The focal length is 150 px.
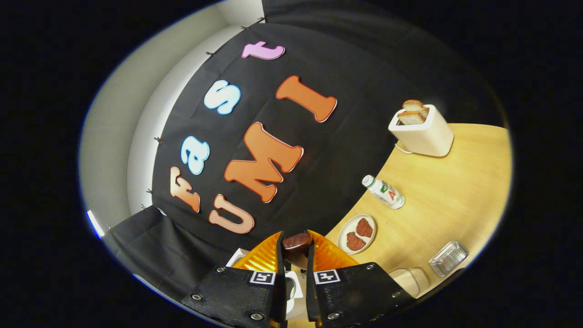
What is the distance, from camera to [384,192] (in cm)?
36.7

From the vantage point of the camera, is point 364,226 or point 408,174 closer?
point 408,174

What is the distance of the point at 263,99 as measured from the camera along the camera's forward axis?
0.642m

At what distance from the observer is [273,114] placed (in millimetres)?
656

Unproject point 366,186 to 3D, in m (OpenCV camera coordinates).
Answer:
(0.214, 0.063, 0.388)

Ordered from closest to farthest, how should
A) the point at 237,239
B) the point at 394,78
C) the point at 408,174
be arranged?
the point at 408,174
the point at 394,78
the point at 237,239

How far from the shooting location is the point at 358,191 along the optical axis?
0.722 metres

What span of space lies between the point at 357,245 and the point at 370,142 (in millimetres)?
549

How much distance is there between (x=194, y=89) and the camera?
2.102 feet

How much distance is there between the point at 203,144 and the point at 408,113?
94.0cm

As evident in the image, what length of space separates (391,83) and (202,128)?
113.4 centimetres

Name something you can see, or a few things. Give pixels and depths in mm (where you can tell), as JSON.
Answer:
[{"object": "clear ridged dish", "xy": [448, 258]}, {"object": "wooden spoon", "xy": [296, 241], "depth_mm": 112}, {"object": "counter", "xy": [456, 192]}, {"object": "bottle", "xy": [383, 192], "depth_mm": 367}]

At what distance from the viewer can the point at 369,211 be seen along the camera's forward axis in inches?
21.08

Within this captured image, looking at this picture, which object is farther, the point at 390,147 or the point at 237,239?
the point at 237,239

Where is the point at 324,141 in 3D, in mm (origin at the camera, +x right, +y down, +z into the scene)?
(149, -136, 676)

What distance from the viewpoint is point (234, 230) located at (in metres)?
0.851

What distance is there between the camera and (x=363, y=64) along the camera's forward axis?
562mm

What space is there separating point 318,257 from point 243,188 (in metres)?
0.720
